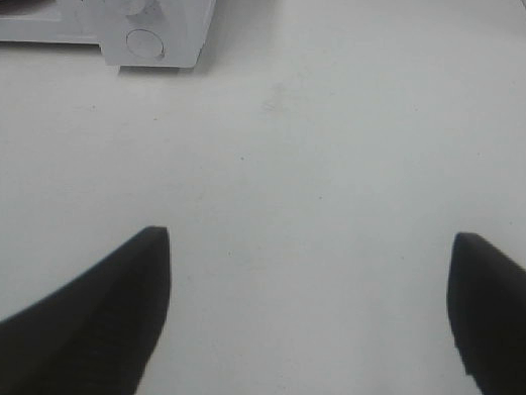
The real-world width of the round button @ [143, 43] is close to 3.6 centimetres.
